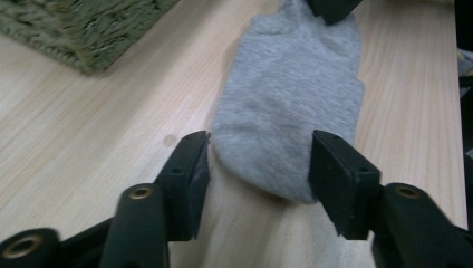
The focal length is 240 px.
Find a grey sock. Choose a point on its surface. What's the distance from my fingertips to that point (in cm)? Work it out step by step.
Where the fingertips would meet: at (258, 148), depth ~ 11.2 cm
Grey sock: at (292, 93), depth ~ 12.4 cm
Ahead = object depth - fingertip depth = 12.4 - 11.2 = 1.2 cm
Right of the fingertips ~ 1.9 cm
Down from the fingertips ~ -2.7 cm
Straight-line distance = sqrt(ahead**2 + right**2 + down**2) = sqrt(1.2**2 + 1.9**2 + (-2.7)**2) = 3.5 cm
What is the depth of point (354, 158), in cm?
7.4
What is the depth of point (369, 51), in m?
0.170
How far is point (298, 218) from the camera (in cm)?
10.8
